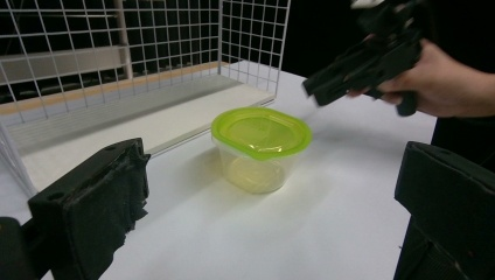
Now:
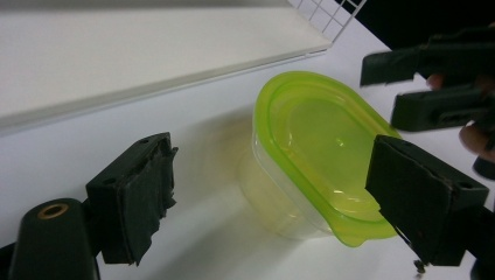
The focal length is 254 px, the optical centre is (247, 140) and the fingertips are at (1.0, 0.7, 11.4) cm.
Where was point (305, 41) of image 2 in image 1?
[257, 99]
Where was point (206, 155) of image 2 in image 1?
[199, 171]
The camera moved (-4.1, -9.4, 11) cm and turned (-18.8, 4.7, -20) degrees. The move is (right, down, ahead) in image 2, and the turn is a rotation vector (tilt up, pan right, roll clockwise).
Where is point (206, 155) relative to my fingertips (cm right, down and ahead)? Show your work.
Same point in image 1: (199, 171)
Lens distortion: small
Corrected for the turn = (199, 171) rotated by (18.8, -4.7, 20) degrees = (183, 65)
Disparity in y = 65 - 155 = -90 px
Pixels from centre = 65 - 140 = -75 px
Depth = (focal length * move down - pixels from centre * move ahead) / disparity = (254 * (-9.4) - (-75) * 11) / (-90) = (-2387.6 - (-825)) / (-90) = -1562.6 / (-90) = 17.4 cm
Right of the camera = (x - centre x) * depth / focal length = (206 - 247) * 17.4 / 254 = -2.8 cm
Down from the camera = (y - centre y) * depth / focal length = (155 - 140) * 17.4 / 254 = 1.0 cm
From the fingertips = (right, down, depth) - fingertips = (-2.8, 1.0, 17.4) - (1.0, 0.7, 11.4) = (-3.8, 0.3, 6.0) cm
If I closed now, would that point be between the fingertips? no
